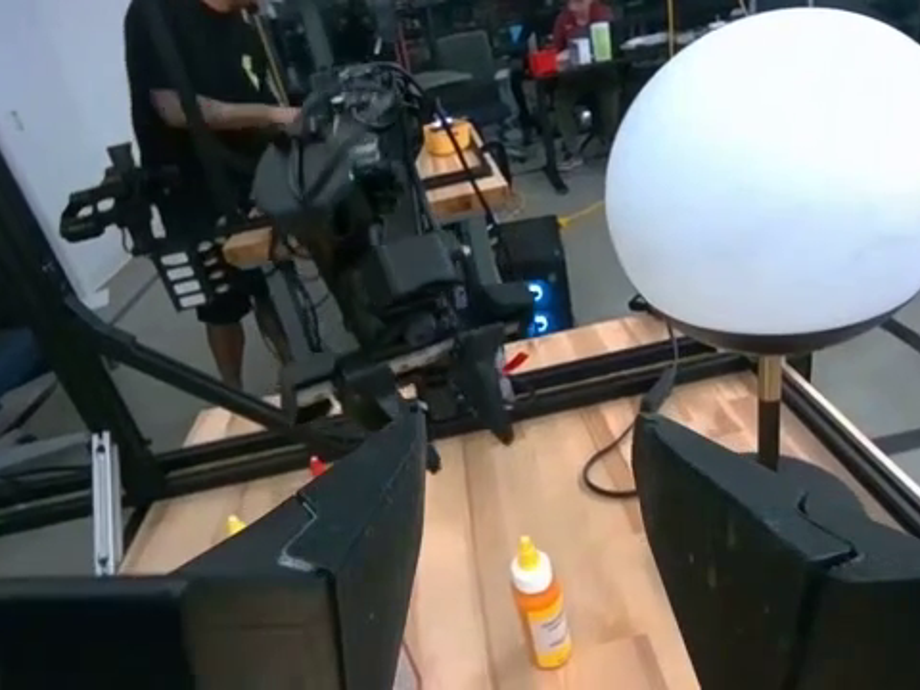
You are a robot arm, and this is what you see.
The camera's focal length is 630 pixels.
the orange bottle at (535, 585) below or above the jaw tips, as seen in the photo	below
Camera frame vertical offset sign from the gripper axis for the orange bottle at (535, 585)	down
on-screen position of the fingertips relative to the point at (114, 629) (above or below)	above
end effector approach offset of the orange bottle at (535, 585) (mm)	240
